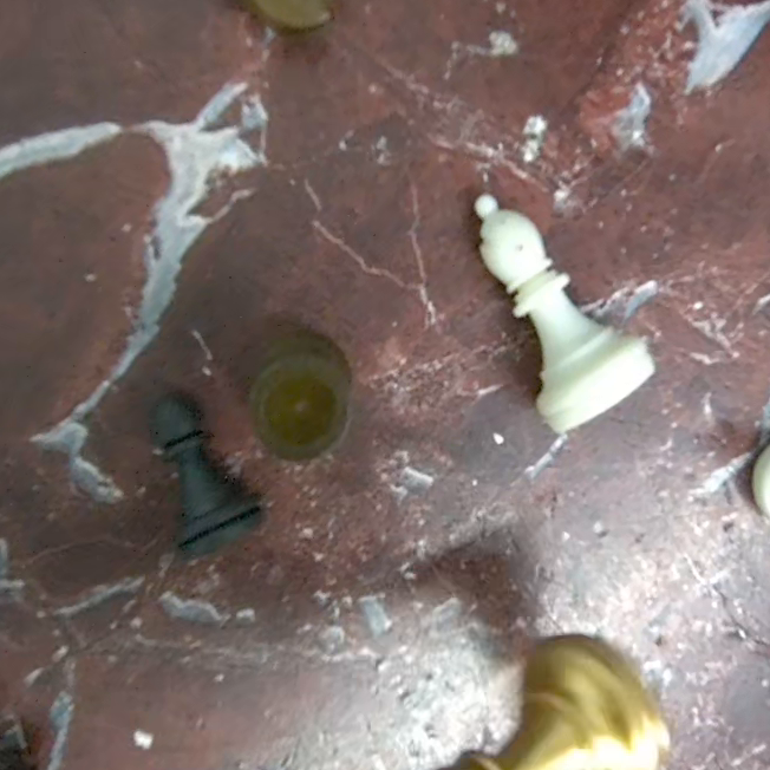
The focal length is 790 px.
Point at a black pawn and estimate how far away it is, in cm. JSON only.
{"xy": [220, 510], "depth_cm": 12.0}
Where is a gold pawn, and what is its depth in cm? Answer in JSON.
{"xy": [591, 742], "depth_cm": 11.1}
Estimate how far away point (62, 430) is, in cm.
13.0
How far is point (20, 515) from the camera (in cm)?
13.0
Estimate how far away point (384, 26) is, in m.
0.13
